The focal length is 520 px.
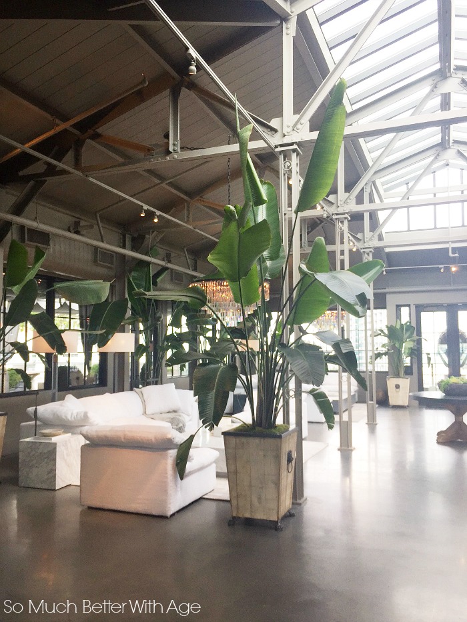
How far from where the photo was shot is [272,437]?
3.77 m

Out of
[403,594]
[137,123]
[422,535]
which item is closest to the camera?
[403,594]

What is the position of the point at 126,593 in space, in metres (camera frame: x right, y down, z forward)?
(-0.55, 1.46, 2.70)

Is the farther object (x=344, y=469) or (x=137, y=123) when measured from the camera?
(x=137, y=123)

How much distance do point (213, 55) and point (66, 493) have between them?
16.0ft

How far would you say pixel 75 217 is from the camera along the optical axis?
27.6 feet

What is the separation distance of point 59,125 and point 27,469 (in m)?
3.85

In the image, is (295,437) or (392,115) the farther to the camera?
(392,115)

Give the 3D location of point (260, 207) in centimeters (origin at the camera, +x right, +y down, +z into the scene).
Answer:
(21, -80, 403)

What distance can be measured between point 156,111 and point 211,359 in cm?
397

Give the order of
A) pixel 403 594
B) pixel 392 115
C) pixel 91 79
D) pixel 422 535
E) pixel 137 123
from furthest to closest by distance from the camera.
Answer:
1. pixel 392 115
2. pixel 137 123
3. pixel 91 79
4. pixel 422 535
5. pixel 403 594

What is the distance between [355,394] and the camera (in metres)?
13.0

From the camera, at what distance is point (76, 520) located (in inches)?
156

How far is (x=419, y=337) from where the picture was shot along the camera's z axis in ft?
40.4

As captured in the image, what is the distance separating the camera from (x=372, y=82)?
7.37 m

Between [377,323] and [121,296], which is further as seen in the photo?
[377,323]

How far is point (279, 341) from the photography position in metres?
4.03

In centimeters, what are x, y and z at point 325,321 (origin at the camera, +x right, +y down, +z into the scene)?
(212, 23, 1195)

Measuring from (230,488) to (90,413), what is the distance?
2150 mm

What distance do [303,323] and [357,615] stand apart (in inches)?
77.8

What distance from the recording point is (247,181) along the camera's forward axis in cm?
341

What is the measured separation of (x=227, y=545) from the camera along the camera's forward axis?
3.40 metres

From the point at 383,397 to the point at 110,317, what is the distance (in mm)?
9022
